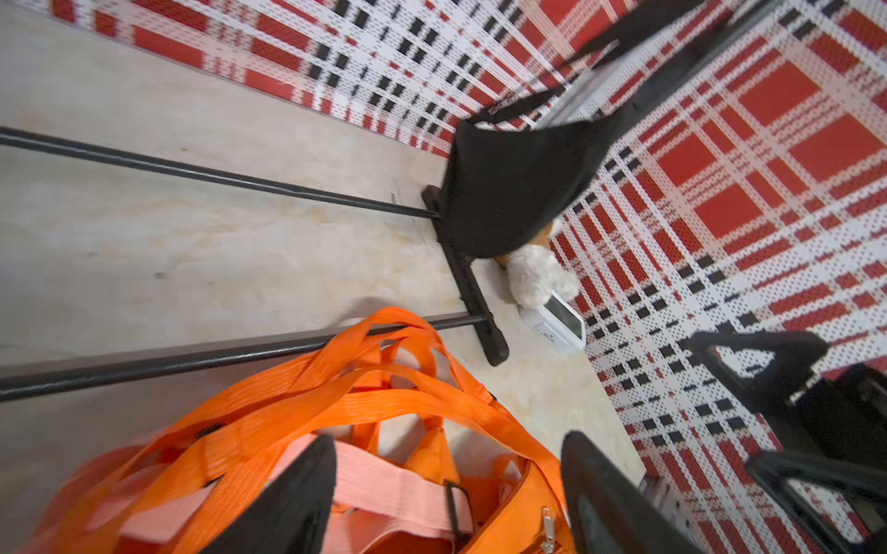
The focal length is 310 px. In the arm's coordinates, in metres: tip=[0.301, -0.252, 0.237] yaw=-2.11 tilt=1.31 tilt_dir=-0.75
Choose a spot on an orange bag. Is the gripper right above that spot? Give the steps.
Orange bag: at (149, 499)
Spot straight below the gripper: (257, 533)
Gap right in the image ≈ -0.068 m
Gap up in the image ≈ 0.003 m
Image right, in the arm's axes = (cos(yaw), sin(yaw)) = (cos(-2.11), sin(-2.11)) = (-0.513, -0.858)
Image up, in the arm's axes = (-sin(yaw), cos(yaw)) = (0.858, -0.513)
Move = gap right × image right + gap up × image up = -0.068 × (-0.513, -0.858) + 0.003 × (0.858, -0.513) = (0.037, 0.057) m
Goal = tip + move = (0.301, -0.252) + (0.037, 0.057) = (0.338, -0.195) m
Distance to move = √(0.037² + 0.057²) = 0.068 m
Lined up (within 0.02 m)? 0.068 ≥ 0.02, so no
